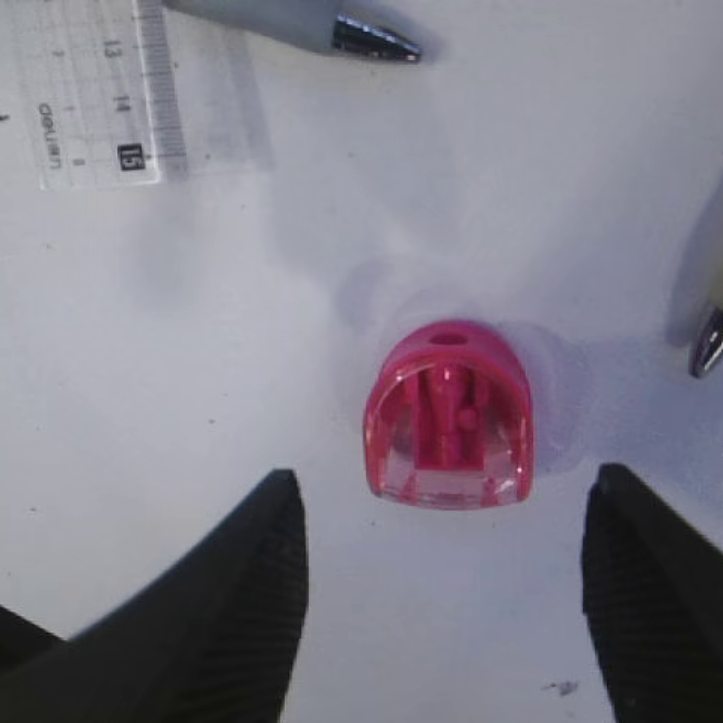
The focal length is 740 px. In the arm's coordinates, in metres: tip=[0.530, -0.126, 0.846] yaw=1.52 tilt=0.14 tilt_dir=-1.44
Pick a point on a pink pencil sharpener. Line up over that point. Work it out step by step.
Pink pencil sharpener: pixel (448, 414)
Spot straight below the gripper: (459, 384)
Gap right in the picture ≈ -0.003 m
Gap up in the picture ≈ -0.007 m
Picture right, in the arm's axes = (cos(yaw), sin(yaw)) = (cos(1.52), sin(1.52)) = (0.051, 0.999)
Picture up, in the arm's axes = (-sin(yaw), cos(yaw)) = (-0.999, 0.051)
Move = gap right · picture right + gap up · picture up = -0.003 · (0.051, 0.999) + (-0.007) · (-0.999, 0.051) = (0.007, -0.003) m
Goal = tip + move = (0.530, -0.126) + (0.007, -0.003) = (0.537, -0.129) m
Distance to move = √(0.007² + (-0.003)²) = 0.008 m
Lined up before moving (within 0.02 m)? 0.008 < 0.02, so yes
